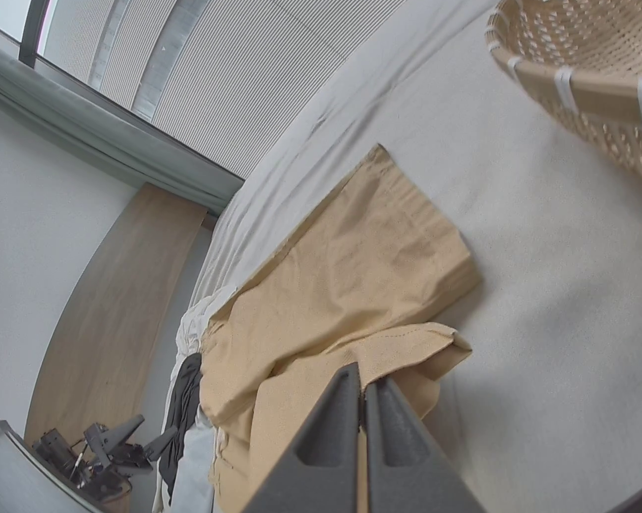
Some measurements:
Tell me how far it is between the surface at <455, 309> and the surface at <443, 197>.
Answer:
Roughly 3.7 inches
Tell me how far it is between the surface at <317, 333> and the surface at <214, 172>.
Answer:
Roughly 50.8 inches
Tell me how far it is between the surface at <336, 191> and the surface at <383, 35>.
Answer:
Roughly 24.3 inches
When you look at this photo, can you tell me which of the two, the surface at <485, 455> or the surface at <455, 309>, is positioned farther away from the camera that took it?
Answer:
The surface at <455, 309>
How far does the surface at <336, 191> lie from the point of view of this shot?
Answer:
Roughly 13.4 inches
camera to the surface at <214, 172> distance pls
Answer:
Roughly 50.2 inches
closer to camera: the surface at <383, 35> or the surface at <317, 333>?
Answer:
The surface at <317, 333>
